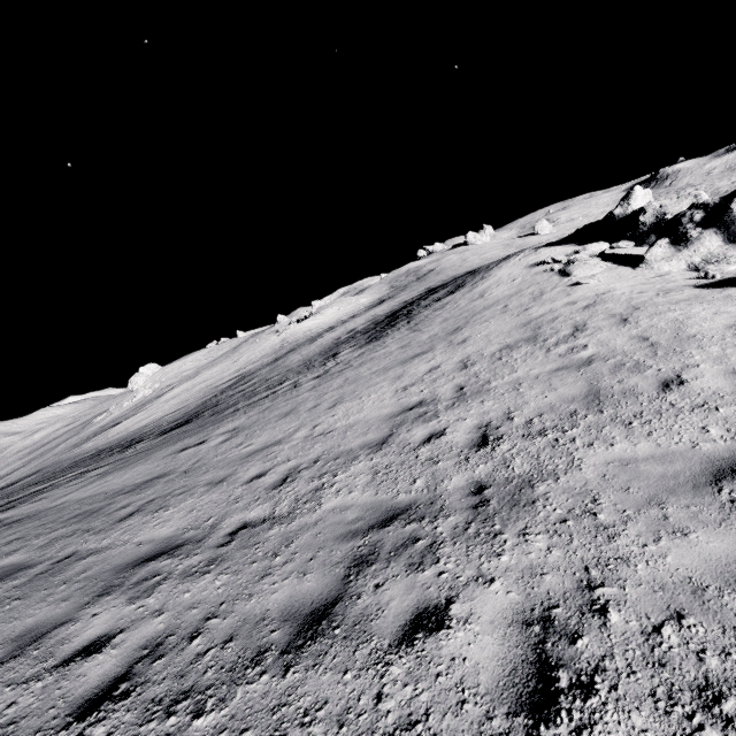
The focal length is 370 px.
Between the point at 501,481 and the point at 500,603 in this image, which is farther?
the point at 501,481

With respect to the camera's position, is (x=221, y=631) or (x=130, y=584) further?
(x=130, y=584)

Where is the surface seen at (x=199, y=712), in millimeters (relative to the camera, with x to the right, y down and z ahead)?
(-1454, 2972, 3176)

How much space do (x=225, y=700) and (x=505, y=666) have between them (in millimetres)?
2405

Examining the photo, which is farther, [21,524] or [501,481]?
[21,524]

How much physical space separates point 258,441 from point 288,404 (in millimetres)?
3053

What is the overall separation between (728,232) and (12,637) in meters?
20.6

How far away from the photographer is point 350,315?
44.3 meters

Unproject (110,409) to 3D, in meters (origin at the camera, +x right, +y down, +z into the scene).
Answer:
(-37.00, 6.04, 52.97)

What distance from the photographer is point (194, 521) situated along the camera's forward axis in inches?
285

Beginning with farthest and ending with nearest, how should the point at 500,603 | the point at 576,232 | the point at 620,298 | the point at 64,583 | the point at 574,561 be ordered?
the point at 576,232
the point at 620,298
the point at 64,583
the point at 574,561
the point at 500,603

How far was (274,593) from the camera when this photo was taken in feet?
14.5

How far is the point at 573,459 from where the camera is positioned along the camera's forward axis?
535cm

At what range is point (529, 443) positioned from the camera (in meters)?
6.06

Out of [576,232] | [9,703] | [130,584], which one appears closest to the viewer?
[9,703]

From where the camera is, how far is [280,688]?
10.4ft

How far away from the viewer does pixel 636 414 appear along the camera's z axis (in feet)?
19.0

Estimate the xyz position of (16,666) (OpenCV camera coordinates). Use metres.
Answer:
(-4.25, 3.61, 4.45)

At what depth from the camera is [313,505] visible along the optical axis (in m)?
6.39

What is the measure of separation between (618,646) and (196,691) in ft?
11.9

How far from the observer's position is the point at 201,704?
3246 mm

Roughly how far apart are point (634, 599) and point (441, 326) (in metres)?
13.4

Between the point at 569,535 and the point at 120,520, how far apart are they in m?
9.35
